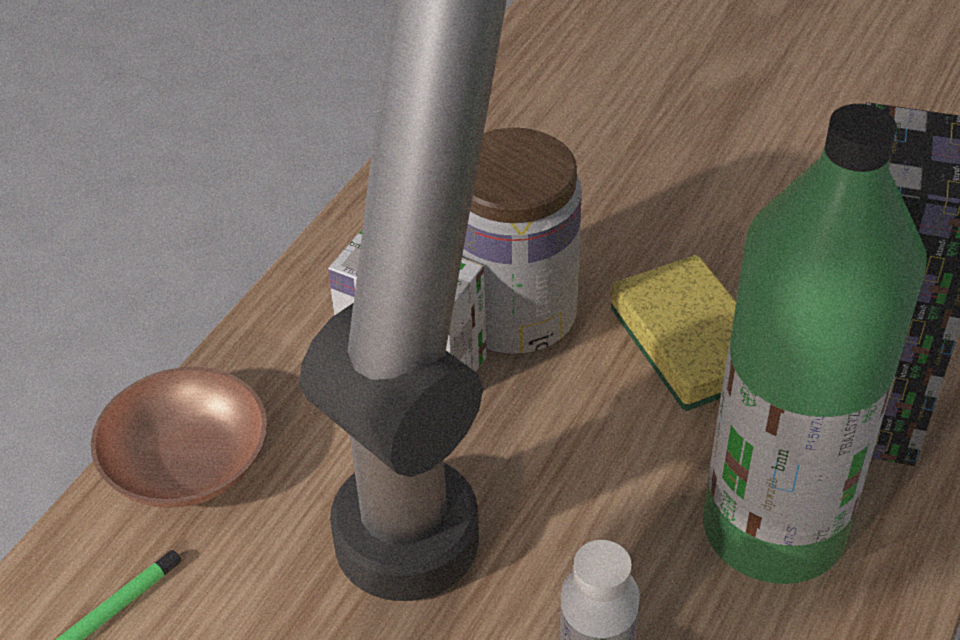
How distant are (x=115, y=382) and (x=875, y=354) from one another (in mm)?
1613

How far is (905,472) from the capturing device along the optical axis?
89.3cm

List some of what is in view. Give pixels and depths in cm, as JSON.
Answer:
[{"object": "bottle", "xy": [813, 356], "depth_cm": 69.5}, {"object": "sponge", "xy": [679, 326], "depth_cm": 94.8}]

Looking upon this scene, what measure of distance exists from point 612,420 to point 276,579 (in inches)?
9.50

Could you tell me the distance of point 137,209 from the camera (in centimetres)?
239.5

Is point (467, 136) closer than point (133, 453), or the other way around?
point (467, 136)

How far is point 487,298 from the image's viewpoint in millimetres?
929

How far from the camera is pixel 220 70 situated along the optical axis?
8.730 feet

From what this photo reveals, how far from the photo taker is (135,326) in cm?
220.5

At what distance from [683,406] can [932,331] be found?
0.591 feet

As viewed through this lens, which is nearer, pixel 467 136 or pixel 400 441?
pixel 467 136

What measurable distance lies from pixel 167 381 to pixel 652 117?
456mm

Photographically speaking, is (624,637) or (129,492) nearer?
(624,637)

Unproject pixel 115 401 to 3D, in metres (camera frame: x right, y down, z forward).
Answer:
(-0.235, 0.052, 0.908)

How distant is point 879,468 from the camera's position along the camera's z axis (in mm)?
895

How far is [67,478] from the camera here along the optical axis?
2.002 m

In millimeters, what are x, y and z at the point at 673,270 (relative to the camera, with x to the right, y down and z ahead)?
(135, -35, 985)

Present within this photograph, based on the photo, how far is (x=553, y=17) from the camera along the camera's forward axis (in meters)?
1.244
